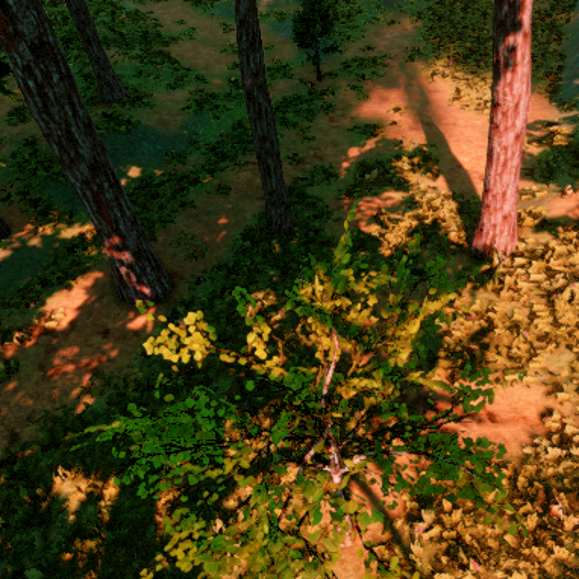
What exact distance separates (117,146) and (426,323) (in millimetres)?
14901

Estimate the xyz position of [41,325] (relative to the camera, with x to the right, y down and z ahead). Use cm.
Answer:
(-592, 100, 1271)

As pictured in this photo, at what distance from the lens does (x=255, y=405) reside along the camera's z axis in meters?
9.75

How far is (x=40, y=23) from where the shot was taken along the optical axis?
9.43 meters

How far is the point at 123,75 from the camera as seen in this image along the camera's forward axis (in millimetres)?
22202

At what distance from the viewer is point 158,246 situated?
14.5m

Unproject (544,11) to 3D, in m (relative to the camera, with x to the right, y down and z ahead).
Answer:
(11.28, -11.97, 21.69)

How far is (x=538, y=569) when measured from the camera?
581 cm

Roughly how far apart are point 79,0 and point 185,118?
14.6ft

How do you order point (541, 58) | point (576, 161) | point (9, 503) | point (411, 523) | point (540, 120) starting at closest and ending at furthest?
point (411, 523), point (9, 503), point (576, 161), point (540, 120), point (541, 58)

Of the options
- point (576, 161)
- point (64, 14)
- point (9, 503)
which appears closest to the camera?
point (9, 503)

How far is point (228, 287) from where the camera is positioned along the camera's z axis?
1287 centimetres

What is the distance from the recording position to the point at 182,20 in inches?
1088

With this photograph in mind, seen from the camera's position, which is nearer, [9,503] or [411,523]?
[411,523]

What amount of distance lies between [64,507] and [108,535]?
4.03ft

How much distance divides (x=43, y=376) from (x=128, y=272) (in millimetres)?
3007

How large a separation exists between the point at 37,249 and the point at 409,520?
41.4ft

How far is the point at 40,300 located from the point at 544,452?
40.3 ft

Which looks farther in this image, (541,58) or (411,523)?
(541,58)

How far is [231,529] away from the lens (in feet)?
11.9

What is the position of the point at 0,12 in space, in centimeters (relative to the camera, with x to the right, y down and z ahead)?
(-451, -430, 915)

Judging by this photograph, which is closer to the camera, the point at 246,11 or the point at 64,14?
the point at 246,11

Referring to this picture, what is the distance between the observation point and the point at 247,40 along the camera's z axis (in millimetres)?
11467
